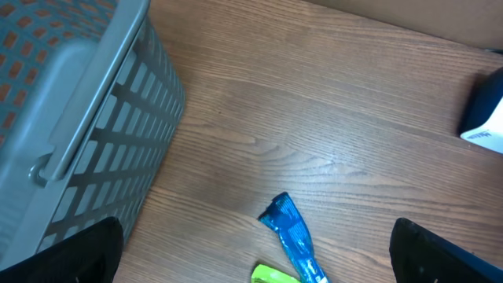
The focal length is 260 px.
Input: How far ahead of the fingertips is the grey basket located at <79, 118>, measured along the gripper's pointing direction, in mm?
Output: 69 mm
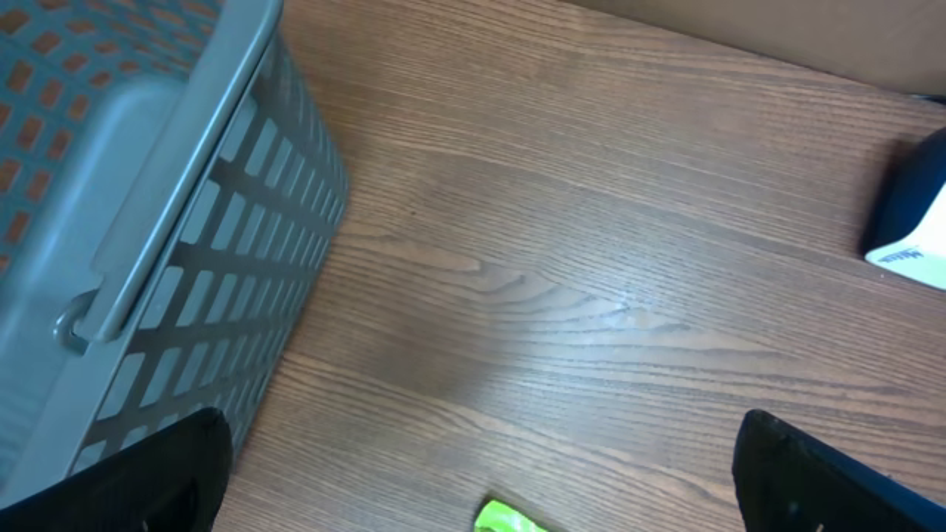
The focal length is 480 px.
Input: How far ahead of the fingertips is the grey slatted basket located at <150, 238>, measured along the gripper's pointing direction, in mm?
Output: 66 mm
